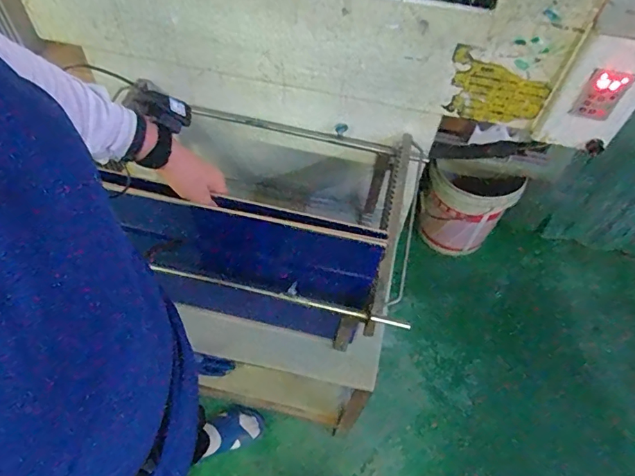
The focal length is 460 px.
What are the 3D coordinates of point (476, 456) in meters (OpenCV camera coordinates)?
(0.463, 0.637, 1.293)

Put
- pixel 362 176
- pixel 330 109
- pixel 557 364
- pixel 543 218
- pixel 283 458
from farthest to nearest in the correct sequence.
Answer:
1. pixel 543 218
2. pixel 557 364
3. pixel 283 458
4. pixel 362 176
5. pixel 330 109

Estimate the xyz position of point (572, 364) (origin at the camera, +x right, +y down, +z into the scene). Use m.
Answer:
(0.807, 0.404, 1.430)

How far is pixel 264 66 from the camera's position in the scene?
88.6 cm

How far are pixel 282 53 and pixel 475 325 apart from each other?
1106 mm

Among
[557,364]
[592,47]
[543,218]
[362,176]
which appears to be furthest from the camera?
[543,218]

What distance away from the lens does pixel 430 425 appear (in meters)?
1.35

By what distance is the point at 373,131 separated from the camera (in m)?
0.95

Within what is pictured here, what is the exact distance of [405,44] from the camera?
0.79 m

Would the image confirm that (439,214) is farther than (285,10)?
Yes

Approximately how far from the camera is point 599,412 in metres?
1.34

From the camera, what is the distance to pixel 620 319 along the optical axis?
1.43 meters

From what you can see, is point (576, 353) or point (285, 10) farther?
point (576, 353)

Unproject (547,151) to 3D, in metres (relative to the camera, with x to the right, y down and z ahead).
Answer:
(0.722, -0.266, 1.470)

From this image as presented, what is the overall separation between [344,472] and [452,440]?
1.117 ft

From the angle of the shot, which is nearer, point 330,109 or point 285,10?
point 285,10

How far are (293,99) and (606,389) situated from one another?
1258 millimetres

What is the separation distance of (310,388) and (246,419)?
23.2 centimetres

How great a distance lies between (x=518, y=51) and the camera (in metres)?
0.77

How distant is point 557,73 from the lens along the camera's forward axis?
2.557 ft

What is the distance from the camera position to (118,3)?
858 millimetres

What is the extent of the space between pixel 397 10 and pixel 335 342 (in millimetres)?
588

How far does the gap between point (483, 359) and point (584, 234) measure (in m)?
0.56
